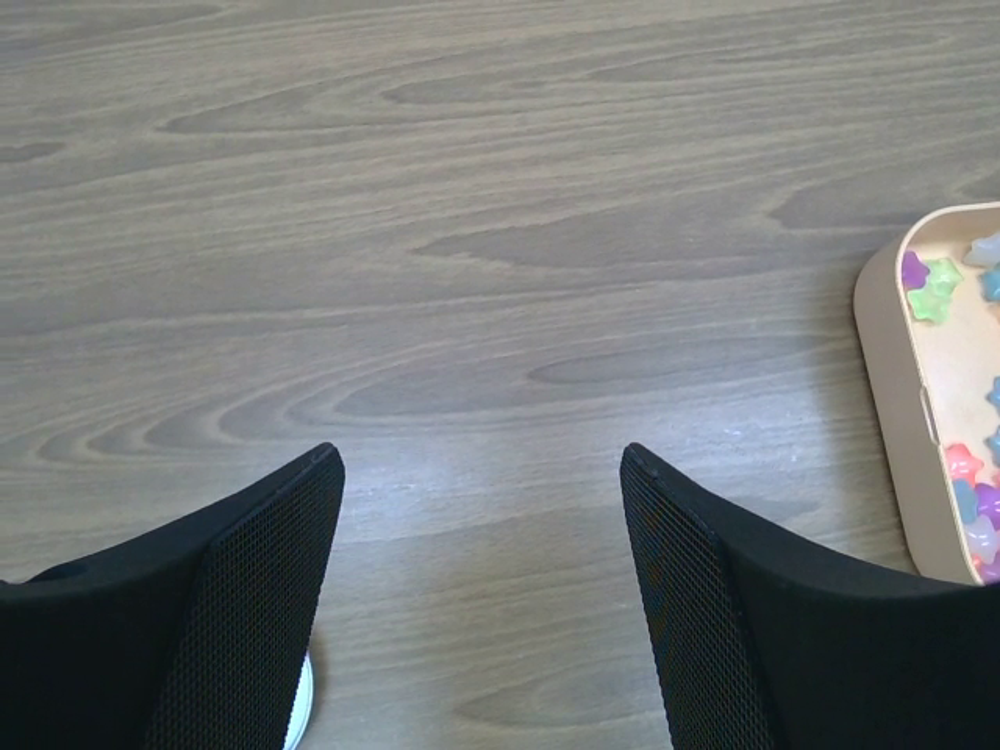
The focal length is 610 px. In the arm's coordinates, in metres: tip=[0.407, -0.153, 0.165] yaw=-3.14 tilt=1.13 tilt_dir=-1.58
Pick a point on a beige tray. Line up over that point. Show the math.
Beige tray: pixel (942, 391)
Spot straight below the gripper: (483, 498)
Error right in the picture ≈ 0.227 m
Error up in the picture ≈ 0.052 m
Picture right, in the arm's axes = (cos(yaw), sin(yaw)) = (cos(-3.14), sin(-3.14)) = (-1.000, -0.002)
Picture up, in the arm's axes = (-sin(yaw), cos(yaw)) = (0.002, -1.000)
Move = error right × picture right + error up × picture up = 0.227 × (-1.000, -0.002) + 0.052 × (0.002, -1.000) = (-0.227, -0.052) m
Goal = tip + move = (0.407, -0.153) + (-0.227, -0.052) = (0.180, -0.205) m
Distance to move = √((-0.227)² + (-0.052)²) = 0.233 m
Lined up before the move (within 0.02 m)? 0.233 ≥ 0.02, so no
